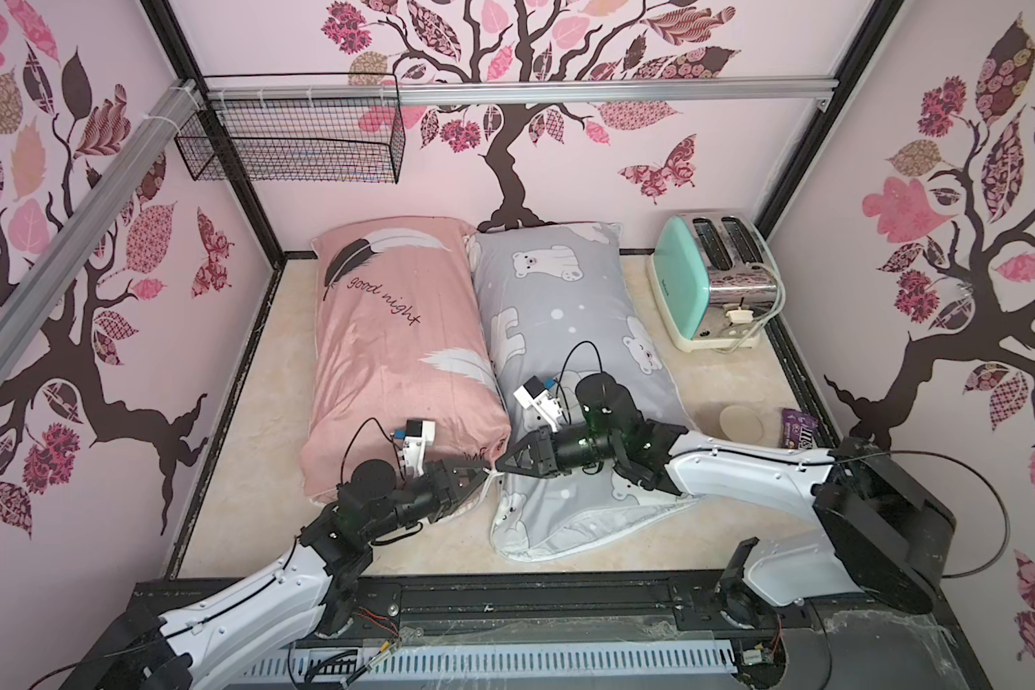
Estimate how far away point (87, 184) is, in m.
0.697
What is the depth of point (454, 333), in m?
0.909
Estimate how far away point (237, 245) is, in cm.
109.7
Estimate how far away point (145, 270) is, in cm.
81.5
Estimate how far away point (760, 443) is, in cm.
86.2
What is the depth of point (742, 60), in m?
0.931
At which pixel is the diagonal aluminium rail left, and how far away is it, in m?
(178, 106), 0.846 m
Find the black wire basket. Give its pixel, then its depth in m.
(301, 132), 0.978 m
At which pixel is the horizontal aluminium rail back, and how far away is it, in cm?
(312, 91), 92.7 cm
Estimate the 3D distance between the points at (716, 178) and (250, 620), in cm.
117.1
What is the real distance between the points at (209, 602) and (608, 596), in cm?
55.8
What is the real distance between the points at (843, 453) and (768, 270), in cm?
54.5
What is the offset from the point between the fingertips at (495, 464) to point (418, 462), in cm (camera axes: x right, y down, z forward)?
-11.4, -0.9, -1.8
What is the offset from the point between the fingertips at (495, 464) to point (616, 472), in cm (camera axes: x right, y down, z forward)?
15.8, -2.3, -10.3
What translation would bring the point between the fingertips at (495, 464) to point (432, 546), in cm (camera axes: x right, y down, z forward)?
-10.3, 15.3, 6.0
